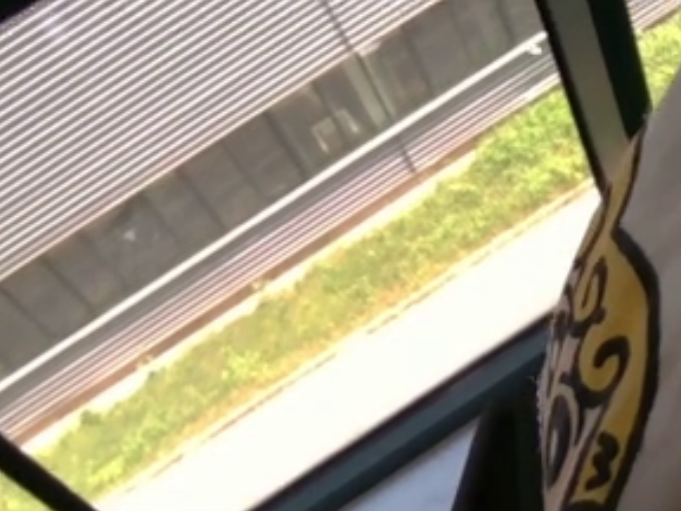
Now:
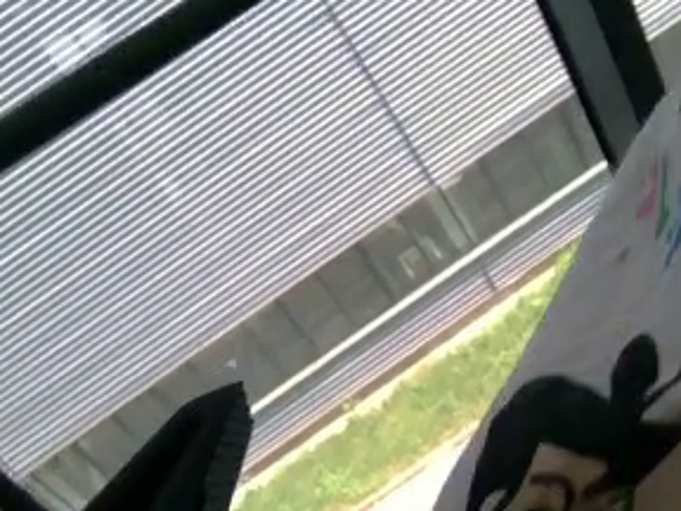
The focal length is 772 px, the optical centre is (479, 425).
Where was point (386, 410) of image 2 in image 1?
[298, 292]
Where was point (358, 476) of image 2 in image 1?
[267, 360]
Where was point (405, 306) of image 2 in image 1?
[318, 182]
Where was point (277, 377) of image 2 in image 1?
[180, 252]
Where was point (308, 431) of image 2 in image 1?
[214, 311]
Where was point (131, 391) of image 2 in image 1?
[16, 260]
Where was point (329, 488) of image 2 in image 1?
[237, 371]
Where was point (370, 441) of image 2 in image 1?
[280, 323]
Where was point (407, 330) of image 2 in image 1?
[321, 208]
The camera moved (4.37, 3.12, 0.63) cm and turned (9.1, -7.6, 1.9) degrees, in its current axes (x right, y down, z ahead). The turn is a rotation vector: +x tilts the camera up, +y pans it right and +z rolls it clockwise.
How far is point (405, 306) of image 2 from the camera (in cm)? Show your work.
Match in image 1: (318, 182)
Lens distortion: small
With the camera's turn undone = (318, 182) rotated by (-9.1, 7.6, -1.9) degrees = (421, 318)
Shift in x = 421 - 405 = 16 px
Pixels from centre = 421 - 479 = -58 px
Depth = (focal length · move right - pixels from centre · move ahead) / shift = (772 · 4.37 - (-58) · 0.63) / 16 = (3373.64 - (-36.54)) / 16 = 3410.18 / 16 = 213.1 cm
